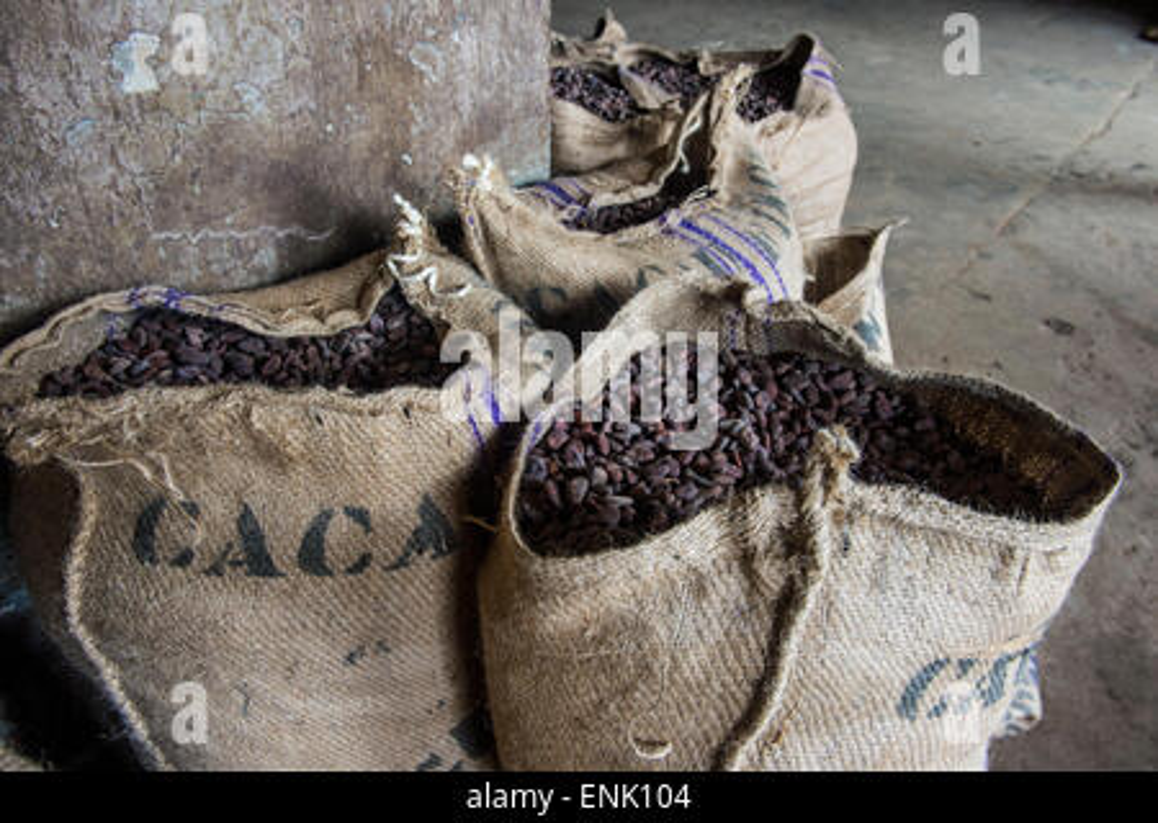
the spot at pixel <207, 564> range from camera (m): 1.34
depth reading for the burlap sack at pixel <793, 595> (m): 1.17
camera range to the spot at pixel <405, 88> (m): 1.68
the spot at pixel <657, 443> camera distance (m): 1.40
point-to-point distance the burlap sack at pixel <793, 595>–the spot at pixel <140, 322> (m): 0.89
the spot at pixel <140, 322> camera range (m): 1.56
